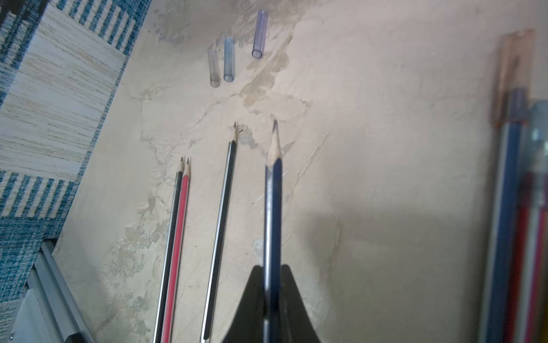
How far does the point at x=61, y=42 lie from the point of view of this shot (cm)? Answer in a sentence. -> Looking through the camera, the point at x=61, y=42 is about 32.3 cm away.
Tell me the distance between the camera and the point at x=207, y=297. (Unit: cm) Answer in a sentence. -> Seen from the camera, the point at x=207, y=297 lies at a depth of 16.1 cm.
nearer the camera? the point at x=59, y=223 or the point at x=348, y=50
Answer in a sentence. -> Of the point at x=59, y=223 and the point at x=348, y=50, the camera is closer to the point at x=348, y=50.
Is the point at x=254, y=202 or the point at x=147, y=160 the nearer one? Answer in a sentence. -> Between the point at x=254, y=202 and the point at x=147, y=160, the one more in the foreground is the point at x=254, y=202.
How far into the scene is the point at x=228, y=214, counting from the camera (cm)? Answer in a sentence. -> In camera coordinates, the point at x=228, y=214 has a depth of 17.2 cm.
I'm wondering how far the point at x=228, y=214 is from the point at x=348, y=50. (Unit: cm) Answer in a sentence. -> distance from the point at x=348, y=50 to the point at x=228, y=214 is roughly 16.0 cm
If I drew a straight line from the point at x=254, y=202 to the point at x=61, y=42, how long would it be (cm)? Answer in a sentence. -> The Euclidean distance from the point at x=254, y=202 to the point at x=61, y=42 measures 43.7 cm.
